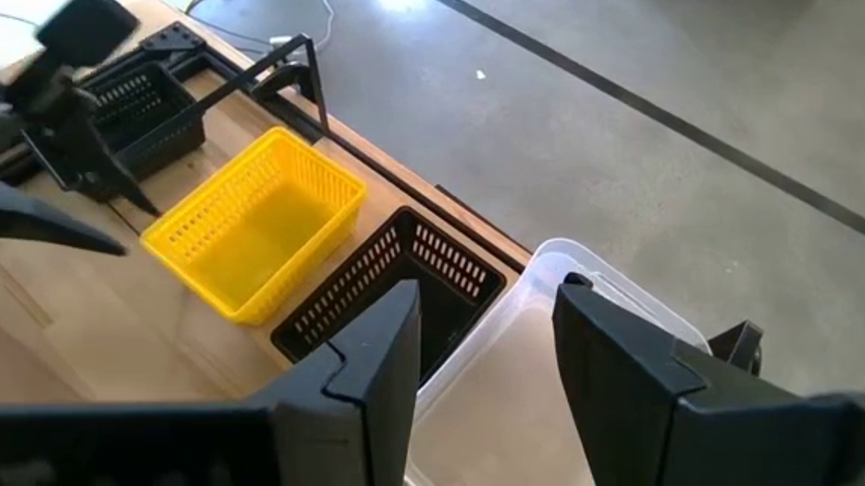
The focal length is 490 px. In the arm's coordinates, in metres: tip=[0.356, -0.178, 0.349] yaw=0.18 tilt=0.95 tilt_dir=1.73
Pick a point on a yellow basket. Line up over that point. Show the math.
Yellow basket: pixel (242, 239)
Spot straight below the gripper: (446, 477)
Gap right in the picture: about -0.206 m
Gap up in the picture: about 0.209 m
Picture right, in the arm's axes = (cos(yaw), sin(yaw)) = (cos(0.18), sin(0.18)) = (0.984, 0.179)
Picture up, in the arm's axes = (-sin(yaw), cos(yaw)) = (-0.179, 0.984)
Move = gap right * picture right + gap up * picture up = -0.206 * (0.984, 0.179) + 0.209 * (-0.179, 0.984) = (-0.240, 0.169) m
Target = tip + move = (0.356, -0.178) + (-0.240, 0.169) = (0.116, -0.009) m
Length of the move = sqrt((-0.240)^2 + 0.169^2) = 0.294 m
Lined up before the move (within 0.02 m)? 0.294 >= 0.02, so no
